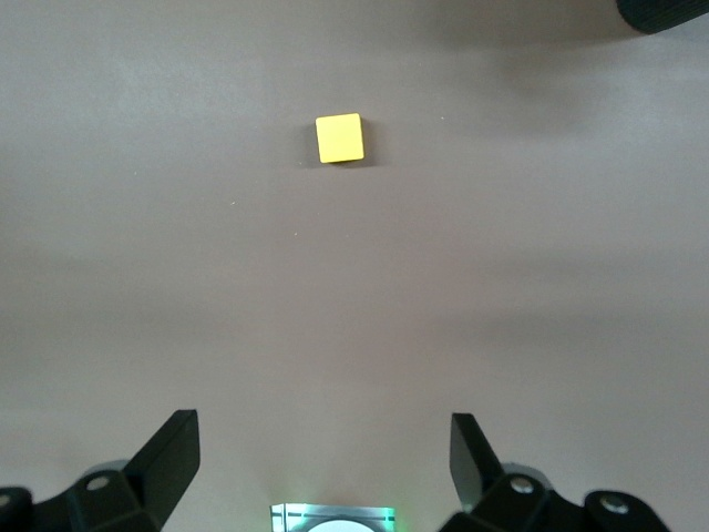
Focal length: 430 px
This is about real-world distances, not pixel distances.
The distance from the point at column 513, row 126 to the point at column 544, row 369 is 335 mm.
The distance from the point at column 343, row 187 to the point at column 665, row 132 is 396 mm.
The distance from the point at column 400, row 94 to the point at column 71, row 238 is 475 mm.
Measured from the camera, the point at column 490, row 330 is 590 mm away.
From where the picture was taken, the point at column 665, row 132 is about 514 mm away.
